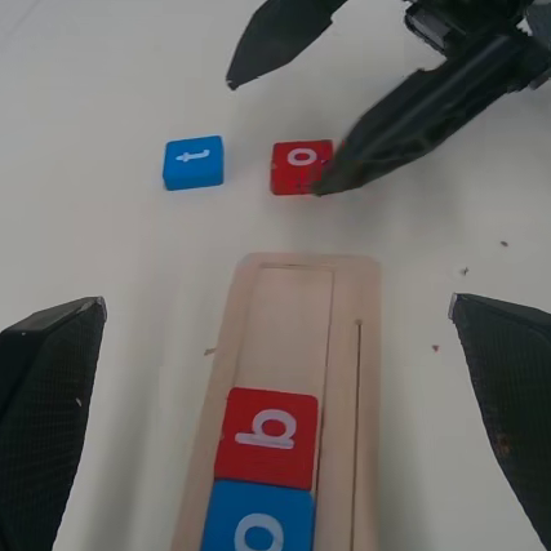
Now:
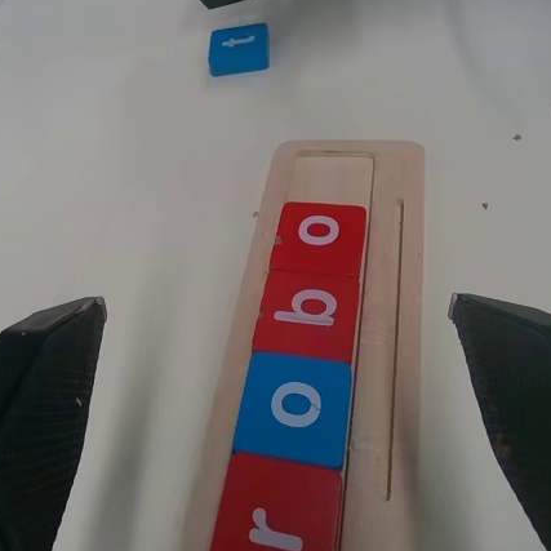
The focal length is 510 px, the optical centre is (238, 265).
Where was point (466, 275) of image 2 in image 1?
[419, 392]
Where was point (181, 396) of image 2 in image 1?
[144, 518]
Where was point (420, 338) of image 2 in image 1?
[376, 459]
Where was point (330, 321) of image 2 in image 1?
[290, 444]
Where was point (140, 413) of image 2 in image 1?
[102, 536]
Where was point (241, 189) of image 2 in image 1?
[208, 297]
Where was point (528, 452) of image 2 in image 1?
on the gripper
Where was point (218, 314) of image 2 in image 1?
[183, 429]
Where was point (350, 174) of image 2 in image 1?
[310, 288]
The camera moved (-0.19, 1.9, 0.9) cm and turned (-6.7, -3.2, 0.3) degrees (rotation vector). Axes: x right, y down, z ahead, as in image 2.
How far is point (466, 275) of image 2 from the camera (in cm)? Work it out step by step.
Same point in image 1: (419, 392)
Lens distortion: small
With the camera's turn undone = (419, 392) rotated by (6.7, 3.2, -0.3) degrees = (448, 331)
Parallax in y = 331 - 275 = 56 px
Pixels from centre = 331 - 265 = 66 px
Depth = (focal length * move down - pixels from centre * move ahead) / parallax = (510 * 1.9 - 66 * 0.9) / 56 = (969 - 59.4) / 56 = 909.6 / 56 = 16.2 cm
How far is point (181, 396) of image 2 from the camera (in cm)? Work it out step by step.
Same point in image 1: (144, 518)
Lens distortion: small
With the camera's turn undone = (144, 518) rotated by (6.7, 3.2, -0.3) degrees = (178, 446)
Parallax in y = 446 - 396 = 50 px
Pixels from centre = 446 - 265 = 181 px
Depth = (focal length * move down - pixels from centre * move ahead) / parallax = (510 * 1.9 - 181 * 0.9) / 50 = (969 - 162.9) / 50 = 806.1 / 50 = 16.1 cm
